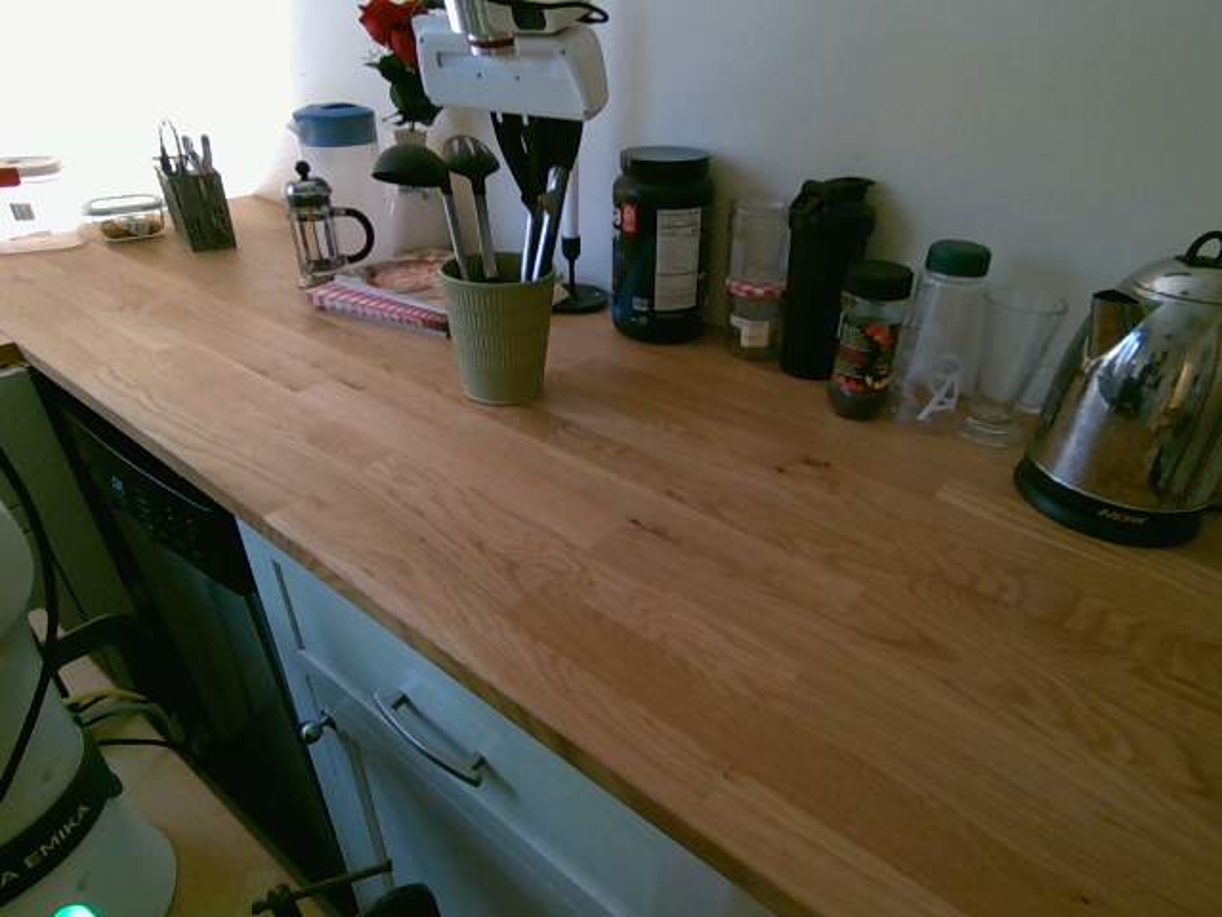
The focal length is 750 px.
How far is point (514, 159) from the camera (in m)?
0.777
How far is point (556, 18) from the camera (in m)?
0.631
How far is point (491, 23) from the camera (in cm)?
65.1
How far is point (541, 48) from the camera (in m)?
0.658
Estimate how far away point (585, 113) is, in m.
0.690
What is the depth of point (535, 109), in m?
0.714
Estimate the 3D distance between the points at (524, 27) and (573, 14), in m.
0.044
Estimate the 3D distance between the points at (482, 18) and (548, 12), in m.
0.063
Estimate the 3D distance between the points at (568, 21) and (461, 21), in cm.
9.8
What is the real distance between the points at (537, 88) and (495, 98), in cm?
5.4
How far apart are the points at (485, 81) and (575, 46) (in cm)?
11.2
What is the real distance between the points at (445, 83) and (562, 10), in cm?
16.6
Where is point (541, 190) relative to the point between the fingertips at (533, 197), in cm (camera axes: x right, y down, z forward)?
0.9, -0.6, -0.7
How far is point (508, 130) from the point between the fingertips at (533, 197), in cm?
7.7
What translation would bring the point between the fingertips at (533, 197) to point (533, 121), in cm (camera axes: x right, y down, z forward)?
0.8, -4.8, -7.7
